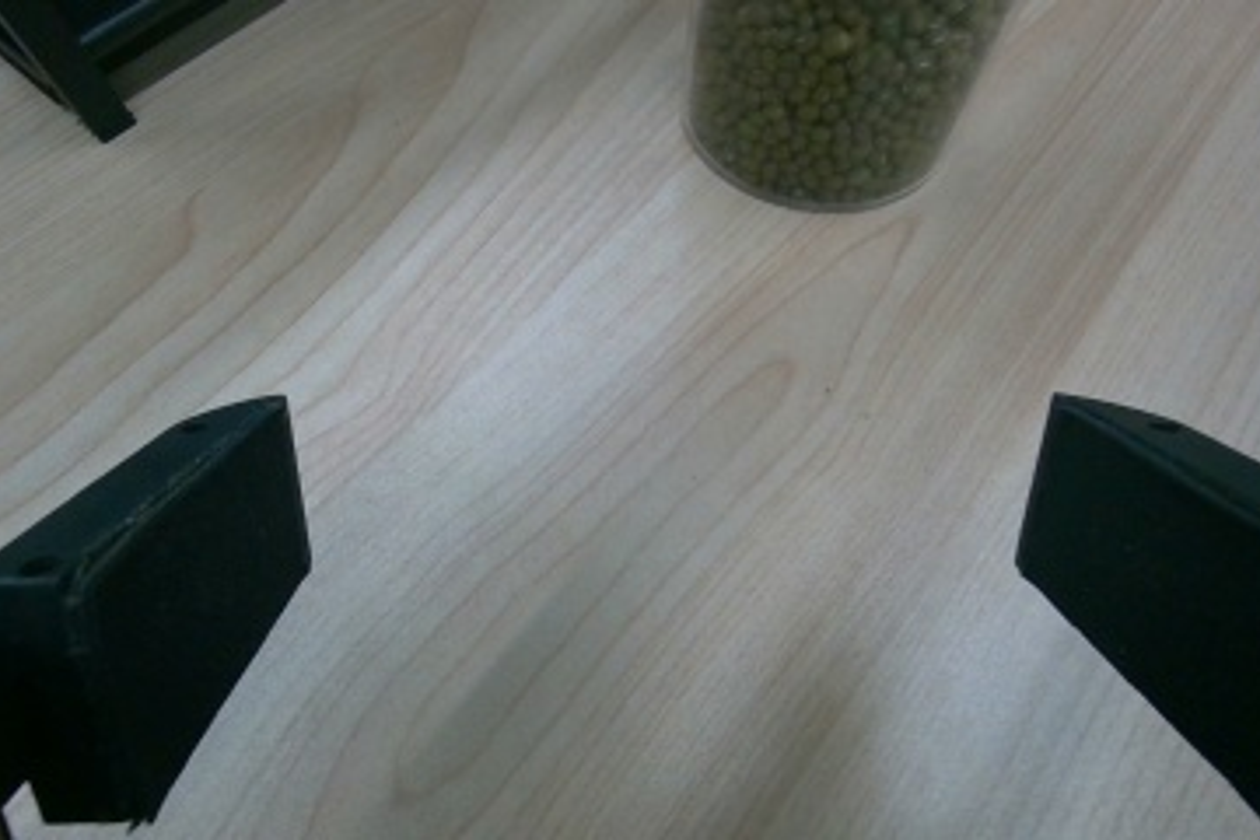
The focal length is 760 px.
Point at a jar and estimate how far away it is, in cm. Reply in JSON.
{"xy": [841, 96], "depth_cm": 10.6}
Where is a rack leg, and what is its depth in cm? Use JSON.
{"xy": [68, 68], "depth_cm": 12.4}
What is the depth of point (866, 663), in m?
0.092
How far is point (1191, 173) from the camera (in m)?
0.128
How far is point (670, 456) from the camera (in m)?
0.105
